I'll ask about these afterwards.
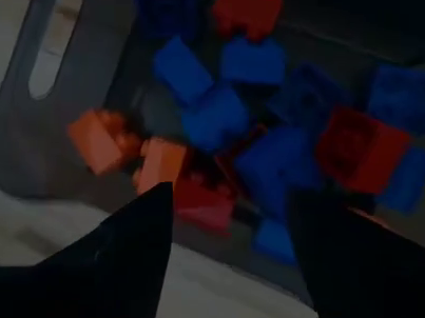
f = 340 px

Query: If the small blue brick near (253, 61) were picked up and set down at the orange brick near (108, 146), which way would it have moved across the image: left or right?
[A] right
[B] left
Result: [B] left
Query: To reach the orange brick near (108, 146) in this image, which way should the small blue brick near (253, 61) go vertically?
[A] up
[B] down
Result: [B] down
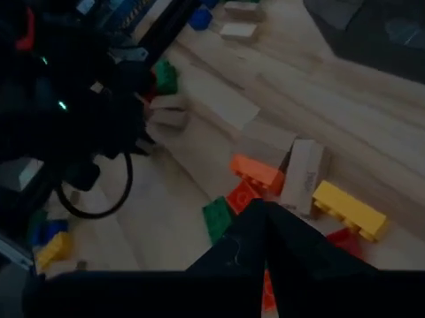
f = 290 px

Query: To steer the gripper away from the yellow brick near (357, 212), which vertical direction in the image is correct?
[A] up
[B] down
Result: [A] up
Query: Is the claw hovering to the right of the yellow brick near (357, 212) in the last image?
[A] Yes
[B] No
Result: [B] No
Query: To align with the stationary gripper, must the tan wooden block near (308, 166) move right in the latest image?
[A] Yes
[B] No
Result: [B] No
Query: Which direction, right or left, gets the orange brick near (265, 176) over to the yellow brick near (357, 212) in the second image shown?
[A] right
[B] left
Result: [A] right
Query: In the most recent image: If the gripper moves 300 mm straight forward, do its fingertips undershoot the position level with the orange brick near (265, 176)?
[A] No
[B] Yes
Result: [A] No
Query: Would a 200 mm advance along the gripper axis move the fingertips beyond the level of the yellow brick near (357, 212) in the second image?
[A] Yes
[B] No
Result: [A] Yes
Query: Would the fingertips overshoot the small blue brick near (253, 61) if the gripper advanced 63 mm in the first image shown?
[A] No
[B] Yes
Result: [A] No
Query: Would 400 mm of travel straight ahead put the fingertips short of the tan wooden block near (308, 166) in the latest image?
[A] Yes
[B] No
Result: [B] No
